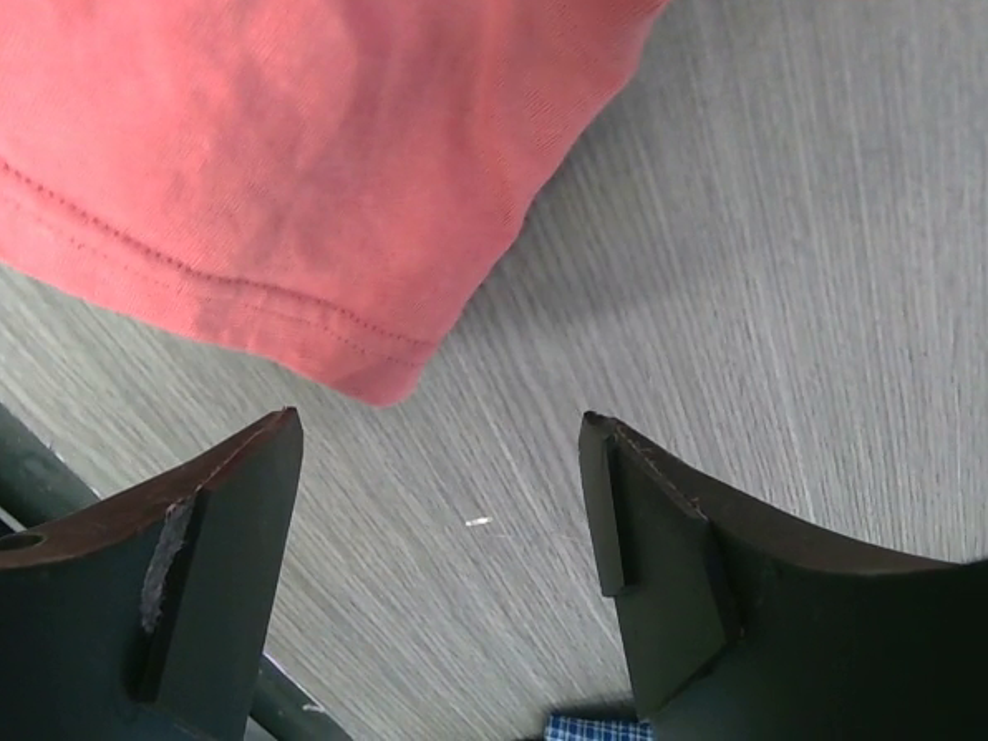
Question: So is the cloth at [271, 151] left of the fingers, or right of them?
Answer: left

Question: How far does the hand have to reach forward to get level with the cloth at [271, 151]?
Answer: approx. 0.024 meters

